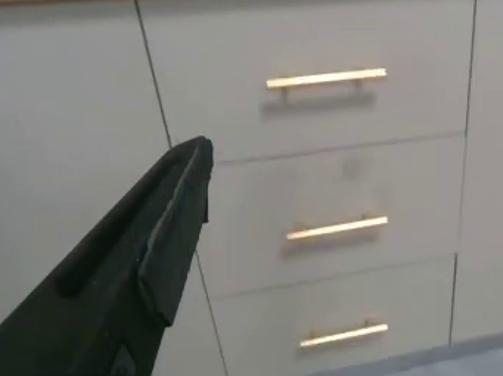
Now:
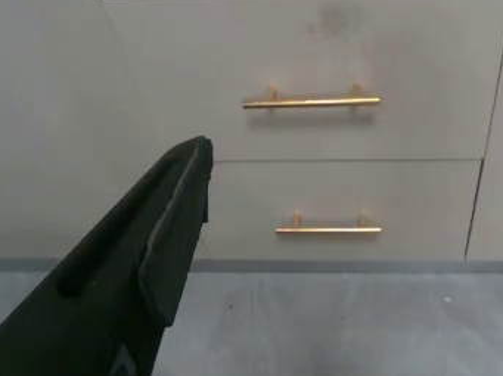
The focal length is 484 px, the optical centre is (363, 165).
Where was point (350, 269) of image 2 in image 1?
[355, 375]
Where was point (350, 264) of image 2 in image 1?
[354, 371]
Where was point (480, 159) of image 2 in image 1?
[454, 254]
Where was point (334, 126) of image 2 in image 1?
[349, 245]
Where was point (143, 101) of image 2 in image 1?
[199, 248]
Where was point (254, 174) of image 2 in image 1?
[282, 298]
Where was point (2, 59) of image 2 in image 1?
[83, 230]
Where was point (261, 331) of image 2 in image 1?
out of view
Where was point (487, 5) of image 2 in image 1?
[452, 146]
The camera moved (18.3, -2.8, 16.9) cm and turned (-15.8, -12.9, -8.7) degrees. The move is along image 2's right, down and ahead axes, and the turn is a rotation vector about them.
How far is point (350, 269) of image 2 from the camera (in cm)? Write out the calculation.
Match in image 1: (355, 375)
Lens distortion: small
With the camera's turn undone = (355, 375) rotated by (15.8, 12.9, 8.7) degrees = (442, 237)
Parallax in x = 442 − 350 = 92 px
Pixels from centre = 442 − 363 = 79 px
Depth = (focal length × move right − pixels from centre × move ahead) ÷ parallax = (484 × 18.3 − 79 × 16.9) ÷ 92 = (8857.2 − 1335.1) ÷ 92 = 7522.1 ÷ 92 = 81.8 cm
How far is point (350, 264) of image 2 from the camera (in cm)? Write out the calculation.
Match in image 1: (354, 371)
Lens distortion: small
With the camera's turn undone = (354, 371) rotated by (15.8, 12.9, 8.7) degrees = (441, 233)
Parallax in x = 441 − 350 = 91 px
Pixels from centre = 441 − 363 = 78 px
Depth = (focal length × move right − pixels from centre × move ahead) ÷ parallax = (484 × 18.3 − 78 × 16.9) ÷ 91 = (8857.2 − 1318.2) ÷ 91 = 7539 ÷ 91 = 82.8 cm
